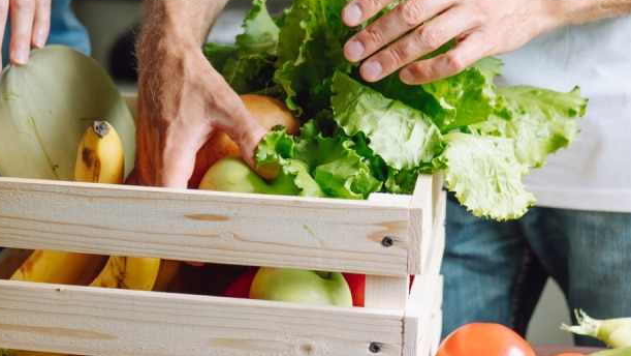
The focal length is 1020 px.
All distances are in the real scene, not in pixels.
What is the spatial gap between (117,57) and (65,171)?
93.8 inches

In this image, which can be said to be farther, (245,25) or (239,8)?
(239,8)

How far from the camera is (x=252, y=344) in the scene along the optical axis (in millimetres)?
881

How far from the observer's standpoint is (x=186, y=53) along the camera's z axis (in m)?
1.03

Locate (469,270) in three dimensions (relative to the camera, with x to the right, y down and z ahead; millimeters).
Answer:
(215, 129, 1420)

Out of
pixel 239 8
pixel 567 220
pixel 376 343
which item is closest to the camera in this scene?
pixel 376 343

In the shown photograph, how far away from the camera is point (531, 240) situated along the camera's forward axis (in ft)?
4.56

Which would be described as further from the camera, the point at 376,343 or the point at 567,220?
the point at 567,220

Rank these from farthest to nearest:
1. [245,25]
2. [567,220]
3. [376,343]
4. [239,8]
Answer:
1. [239,8]
2. [567,220]
3. [245,25]
4. [376,343]

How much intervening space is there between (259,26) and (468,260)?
48 cm

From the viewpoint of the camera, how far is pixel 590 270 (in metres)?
1.33

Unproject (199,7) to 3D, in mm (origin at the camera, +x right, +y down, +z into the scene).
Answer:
(-131, -193, 1168)

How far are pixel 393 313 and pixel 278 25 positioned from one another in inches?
15.4

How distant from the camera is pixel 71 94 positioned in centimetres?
109

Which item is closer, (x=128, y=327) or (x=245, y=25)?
(x=128, y=327)

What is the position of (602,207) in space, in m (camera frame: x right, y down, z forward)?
(0.37, 0.04, 1.29)

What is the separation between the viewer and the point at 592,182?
1288 millimetres

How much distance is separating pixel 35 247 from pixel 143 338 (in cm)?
12

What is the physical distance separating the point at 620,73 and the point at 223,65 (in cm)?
49

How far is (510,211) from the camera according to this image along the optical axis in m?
0.92

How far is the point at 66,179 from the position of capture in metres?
1.10

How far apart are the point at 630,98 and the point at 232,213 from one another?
620mm

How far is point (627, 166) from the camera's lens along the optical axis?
127 centimetres
